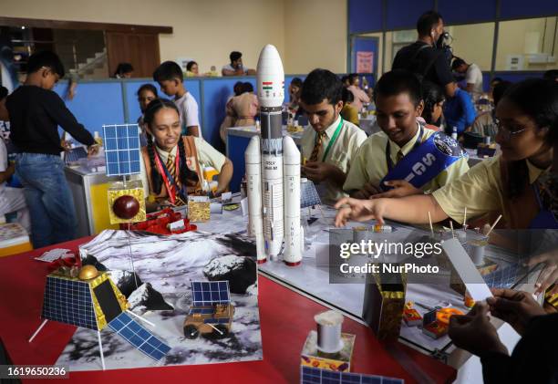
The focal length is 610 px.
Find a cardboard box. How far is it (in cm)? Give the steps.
Location: (385, 304)
Opposite edges: (384, 338), (385, 274)
Apparent size = √((385 − 384)² + (338 − 274)²) = 64 px
Actual size ≈ 11.6 cm
Distance from the camera = focal length × actual size / apparent size = 610 × 11.6 / 64 = 110.6 cm
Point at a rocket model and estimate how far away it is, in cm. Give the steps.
Location: (273, 171)
Opposite edges: (268, 45), (277, 258)
Apparent size = √((277 − 268)² + (258 − 45)²) = 213 px
Actual size ≈ 45.8 cm
Distance from the camera = focal length × actual size / apparent size = 610 × 45.8 / 213 = 131.2 cm
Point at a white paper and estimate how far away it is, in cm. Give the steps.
Location: (466, 270)
Opposite edges: (447, 240), (484, 299)
Apparent size = √((484 − 447)² + (299 − 240)²) = 70 px
Actual size ≈ 13.0 cm
Distance from the camera = focal length × actual size / apparent size = 610 × 13.0 / 70 = 113.3 cm
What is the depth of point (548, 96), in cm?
132.6
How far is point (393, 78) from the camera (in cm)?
166.8
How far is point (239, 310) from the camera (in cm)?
120.8
